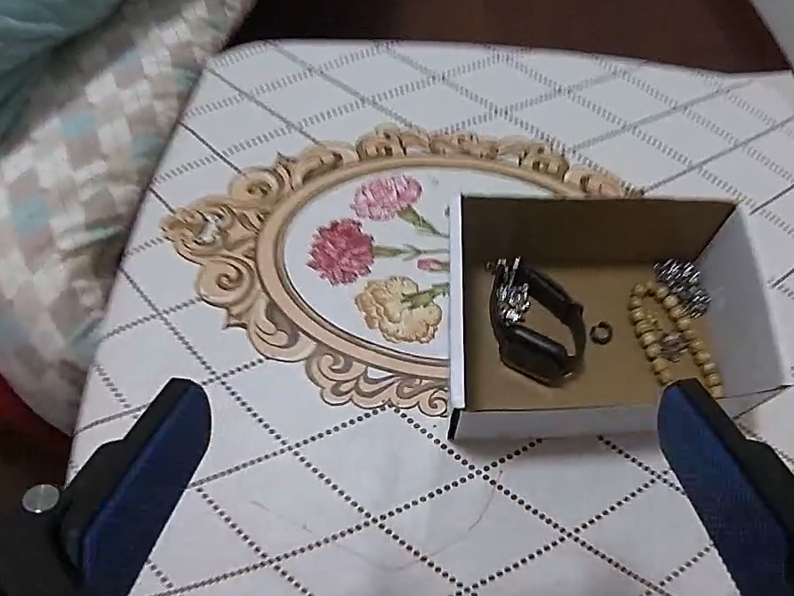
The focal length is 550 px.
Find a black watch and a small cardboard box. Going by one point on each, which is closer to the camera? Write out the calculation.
Black watch: at (526, 350), depth ≈ 28.9 cm
Small cardboard box: at (596, 246), depth ≈ 33.2 cm
Compare the depths: 28.9 < 33.2
Closer: black watch
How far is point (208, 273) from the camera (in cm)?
34.3
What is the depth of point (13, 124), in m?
0.36
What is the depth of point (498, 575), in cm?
24.6
